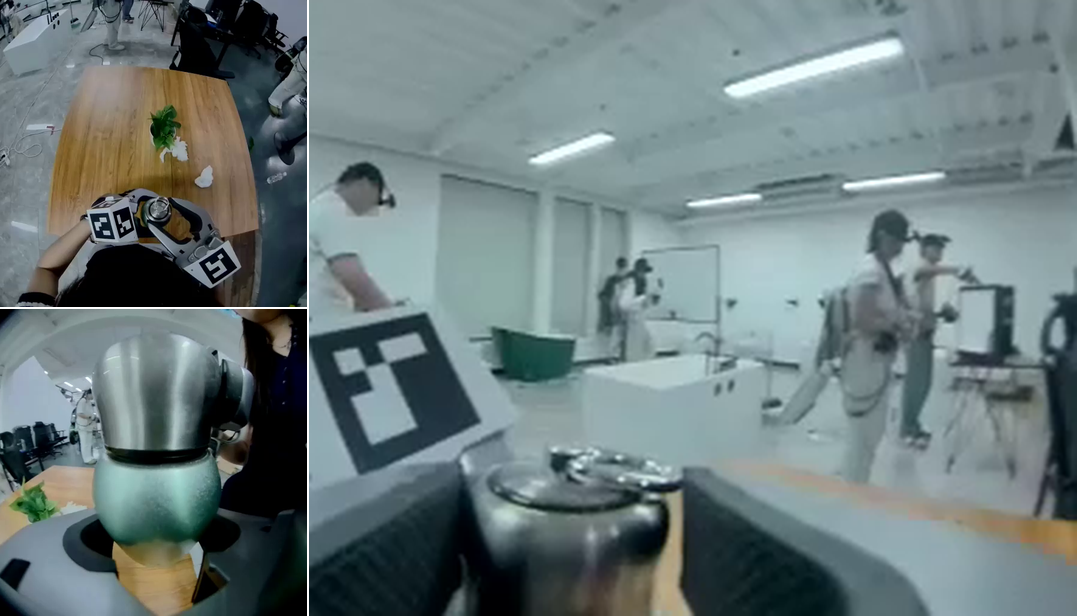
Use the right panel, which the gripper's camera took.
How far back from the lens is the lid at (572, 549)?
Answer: 7.7cm.
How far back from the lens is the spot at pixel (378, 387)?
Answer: 10.7cm.
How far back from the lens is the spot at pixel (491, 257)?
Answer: 434.9cm.
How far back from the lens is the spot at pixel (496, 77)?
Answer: 280.2cm.
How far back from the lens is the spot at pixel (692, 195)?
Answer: 498.7cm.
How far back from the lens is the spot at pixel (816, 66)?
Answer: 245.9cm.
